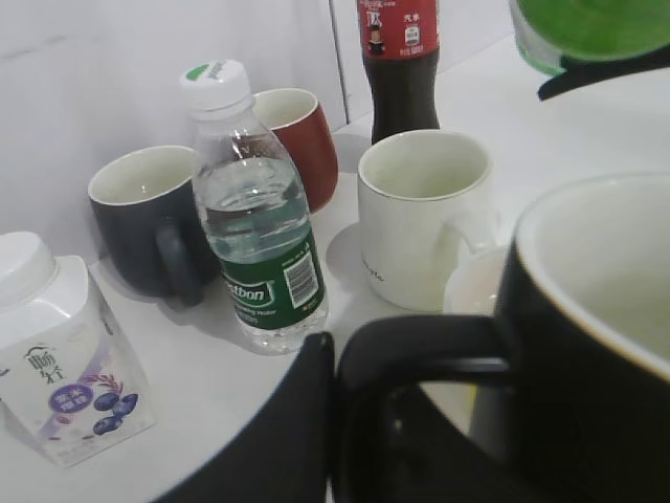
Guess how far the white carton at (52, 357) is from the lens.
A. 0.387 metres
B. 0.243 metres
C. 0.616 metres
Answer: B
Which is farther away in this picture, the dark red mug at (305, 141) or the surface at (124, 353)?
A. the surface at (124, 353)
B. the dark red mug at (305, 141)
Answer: B
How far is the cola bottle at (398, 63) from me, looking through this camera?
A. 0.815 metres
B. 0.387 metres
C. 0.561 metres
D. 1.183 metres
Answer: B
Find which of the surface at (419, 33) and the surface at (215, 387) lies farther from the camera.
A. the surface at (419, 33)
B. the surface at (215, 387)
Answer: A
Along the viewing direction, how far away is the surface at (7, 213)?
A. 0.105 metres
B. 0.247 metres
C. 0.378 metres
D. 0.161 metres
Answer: C
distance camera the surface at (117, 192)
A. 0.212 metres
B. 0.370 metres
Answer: B
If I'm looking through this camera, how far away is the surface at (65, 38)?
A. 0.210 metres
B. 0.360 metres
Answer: B
